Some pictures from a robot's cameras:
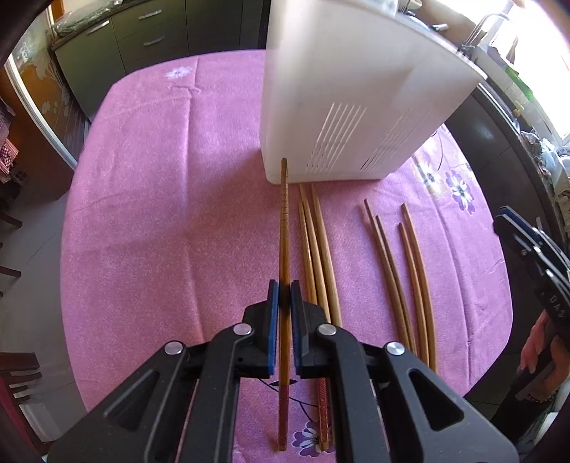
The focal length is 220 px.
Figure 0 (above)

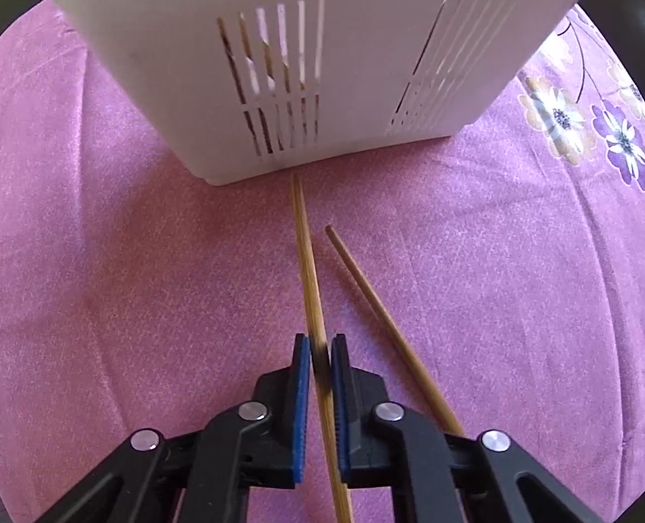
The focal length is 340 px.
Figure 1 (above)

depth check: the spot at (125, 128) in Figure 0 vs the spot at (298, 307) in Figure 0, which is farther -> the spot at (125, 128) in Figure 0
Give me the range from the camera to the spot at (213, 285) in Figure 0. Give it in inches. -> 6.2 inches
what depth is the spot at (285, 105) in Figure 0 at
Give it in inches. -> 4.1 inches
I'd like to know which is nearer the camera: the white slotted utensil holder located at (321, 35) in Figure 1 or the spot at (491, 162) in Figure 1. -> the white slotted utensil holder located at (321, 35) in Figure 1
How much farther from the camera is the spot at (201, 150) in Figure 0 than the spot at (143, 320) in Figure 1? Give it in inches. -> 2.2 inches
